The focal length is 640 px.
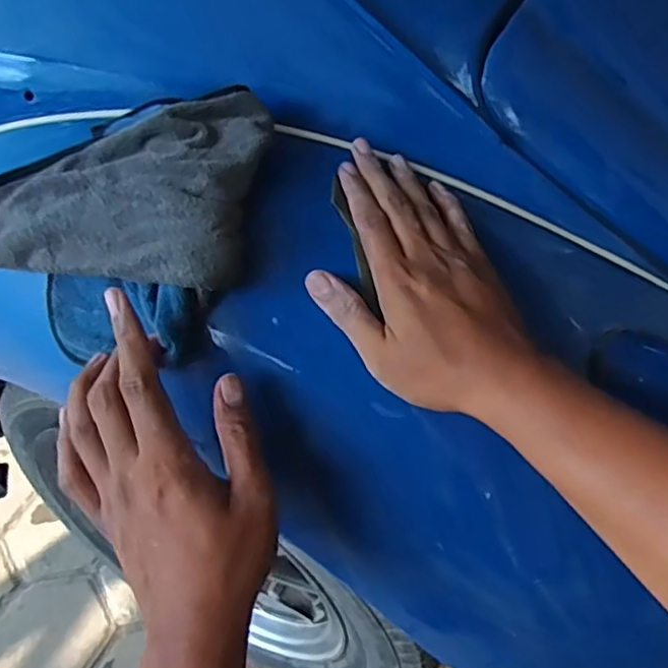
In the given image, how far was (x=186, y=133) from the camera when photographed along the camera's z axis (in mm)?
452

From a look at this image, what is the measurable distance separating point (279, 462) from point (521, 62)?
1.193 feet

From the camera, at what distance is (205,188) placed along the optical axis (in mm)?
432

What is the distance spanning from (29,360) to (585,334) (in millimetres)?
458

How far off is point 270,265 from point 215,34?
0.610ft

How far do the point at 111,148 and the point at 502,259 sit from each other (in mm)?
303

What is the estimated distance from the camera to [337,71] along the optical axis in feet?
1.592

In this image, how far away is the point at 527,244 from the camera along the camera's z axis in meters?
0.513

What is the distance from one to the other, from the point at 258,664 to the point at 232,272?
718mm

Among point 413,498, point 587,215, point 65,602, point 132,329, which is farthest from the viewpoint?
point 65,602

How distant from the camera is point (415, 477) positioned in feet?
1.548

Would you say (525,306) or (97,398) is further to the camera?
(525,306)

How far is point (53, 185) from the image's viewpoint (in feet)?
1.555

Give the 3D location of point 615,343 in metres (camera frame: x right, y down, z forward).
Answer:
(0.222, 0.007, 0.498)

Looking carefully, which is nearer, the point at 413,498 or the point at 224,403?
the point at 224,403

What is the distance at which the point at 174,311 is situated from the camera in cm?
42.8

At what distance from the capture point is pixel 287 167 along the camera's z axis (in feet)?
1.556

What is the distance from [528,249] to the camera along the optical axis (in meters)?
0.511

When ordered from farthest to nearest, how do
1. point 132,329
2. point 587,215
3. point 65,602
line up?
point 65,602
point 587,215
point 132,329

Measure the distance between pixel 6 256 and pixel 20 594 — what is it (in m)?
0.831

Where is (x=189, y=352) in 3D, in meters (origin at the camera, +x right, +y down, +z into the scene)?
(-0.100, 0.012, 0.449)

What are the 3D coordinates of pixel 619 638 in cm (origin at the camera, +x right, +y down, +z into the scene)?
(25.2, 26.7, 55.9)

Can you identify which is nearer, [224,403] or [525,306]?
[224,403]
